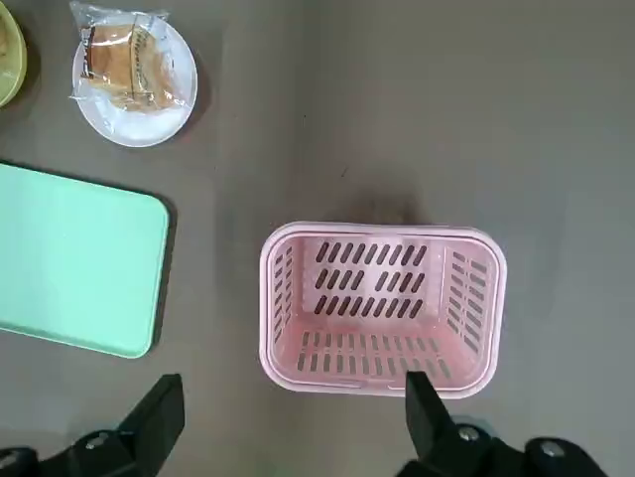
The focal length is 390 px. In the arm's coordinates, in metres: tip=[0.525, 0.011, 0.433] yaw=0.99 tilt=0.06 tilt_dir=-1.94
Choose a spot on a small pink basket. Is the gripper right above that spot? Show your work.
Small pink basket: at (367, 303)
Going straight down, the gripper lands at: (331, 240)
Error right in the picture: about 0.055 m
Error up in the picture: about -0.099 m
Picture right, in the arm's axes = (cos(yaw), sin(yaw)) = (cos(0.99), sin(0.99)) = (0.549, 0.836)
Picture up, in the arm's axes = (-sin(yaw), cos(yaw)) = (-0.836, 0.549)
Move = error right * picture right + error up * picture up = 0.055 * (0.549, 0.836) + (-0.099) * (-0.836, 0.549) = (0.113, -0.008) m
Target = tip + move = (0.525, 0.011) + (0.113, -0.008) = (0.638, 0.003) m
Distance to move = sqrt(0.113^2 + (-0.008)^2) = 0.113 m
Lined up (within 0.02 m)? 0.113 >= 0.02, so no
